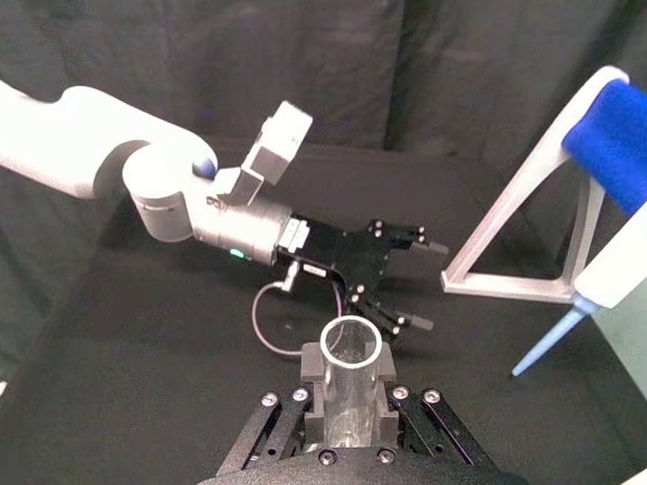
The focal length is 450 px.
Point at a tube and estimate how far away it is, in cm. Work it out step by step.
Position in the image: (351, 343)
Edges: (324, 381), (376, 381)
Size in pixels = 376 - 324 = 52 px
Real size ~ 1.6 cm
Depth = focal length * real size / size in pixels = 450 * 1.6 / 52 = 13.8 cm
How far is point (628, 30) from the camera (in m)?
0.66
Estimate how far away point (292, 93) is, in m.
0.77
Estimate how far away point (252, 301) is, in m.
0.49
